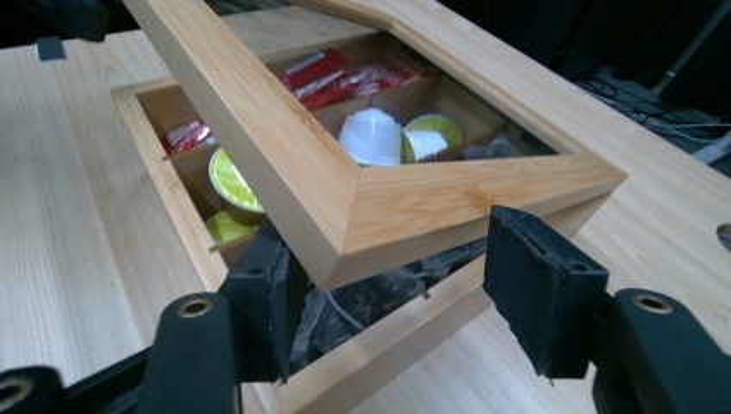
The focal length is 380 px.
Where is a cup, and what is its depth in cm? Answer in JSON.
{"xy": [369, 140], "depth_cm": 24.0}
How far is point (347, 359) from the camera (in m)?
0.144
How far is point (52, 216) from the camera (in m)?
0.254
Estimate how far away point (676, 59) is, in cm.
169.0
